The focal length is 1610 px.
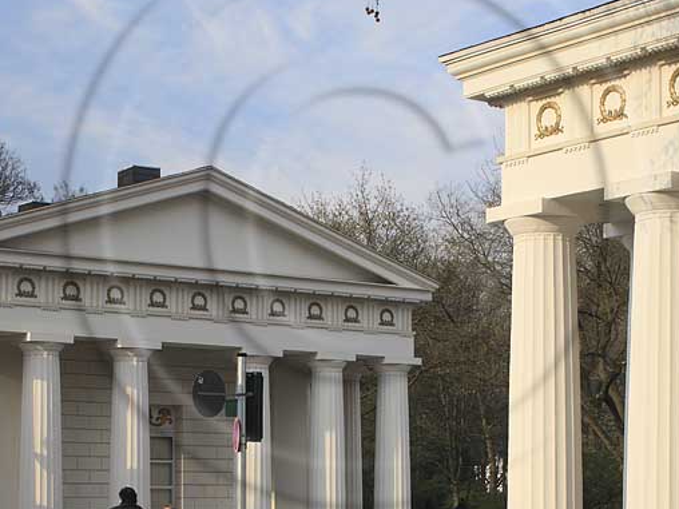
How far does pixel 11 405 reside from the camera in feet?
150

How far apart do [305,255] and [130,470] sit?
836cm

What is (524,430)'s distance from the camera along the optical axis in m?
23.9

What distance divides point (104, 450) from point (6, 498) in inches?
134

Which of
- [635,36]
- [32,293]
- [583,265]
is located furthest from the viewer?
[583,265]

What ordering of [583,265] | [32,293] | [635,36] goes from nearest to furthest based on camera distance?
[635,36]
[32,293]
[583,265]

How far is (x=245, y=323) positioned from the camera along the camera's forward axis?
47.4 meters

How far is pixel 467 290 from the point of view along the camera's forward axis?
5881cm

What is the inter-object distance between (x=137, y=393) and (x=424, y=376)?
19511 millimetres

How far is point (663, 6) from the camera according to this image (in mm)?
21846

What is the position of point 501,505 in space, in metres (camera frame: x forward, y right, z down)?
(60.05, 6.03, 9.33)

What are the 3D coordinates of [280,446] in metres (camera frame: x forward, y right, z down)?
(50.33, -1.85, 5.99)

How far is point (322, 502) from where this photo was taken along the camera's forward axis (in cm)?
4836

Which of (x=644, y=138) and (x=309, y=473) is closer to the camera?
(x=644, y=138)

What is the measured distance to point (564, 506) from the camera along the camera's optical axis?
938 inches

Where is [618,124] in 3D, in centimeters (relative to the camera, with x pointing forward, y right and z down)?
(2299, 399, -186)

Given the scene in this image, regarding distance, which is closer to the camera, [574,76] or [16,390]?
[574,76]

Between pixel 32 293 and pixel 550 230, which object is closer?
pixel 550 230

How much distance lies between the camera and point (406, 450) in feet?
161

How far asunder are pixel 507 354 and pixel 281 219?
12.6 m

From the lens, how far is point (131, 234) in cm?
4496

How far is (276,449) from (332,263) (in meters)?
6.27

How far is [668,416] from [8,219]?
24116 millimetres
